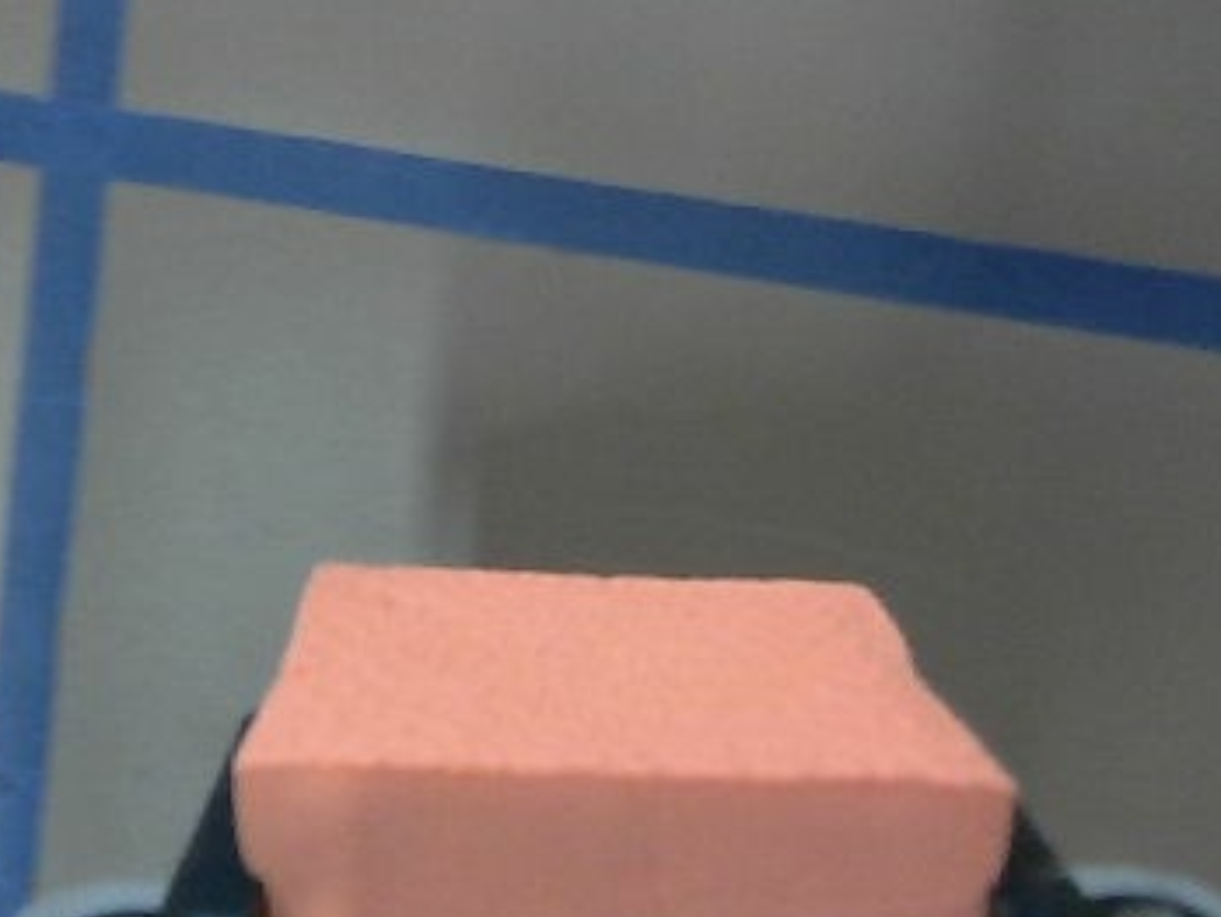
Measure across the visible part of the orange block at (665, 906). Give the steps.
Real size ≈ 5.3 cm
Edges: (271, 906), (981, 906)
Size in pixels = 981 − 271 = 710 px
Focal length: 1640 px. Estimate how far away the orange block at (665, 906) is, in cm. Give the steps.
Distance from the camera = focal length × real size ÷ size in pixels = 1640 × 5.3 ÷ 710 = 12.2 cm
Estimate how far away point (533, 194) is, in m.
0.22
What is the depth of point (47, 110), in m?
0.23
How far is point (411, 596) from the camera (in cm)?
16.5
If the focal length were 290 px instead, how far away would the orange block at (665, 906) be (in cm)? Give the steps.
Distance from the camera = focal length × real size ÷ size in pixels = 290 × 5.3 ÷ 710 = 2.2 cm
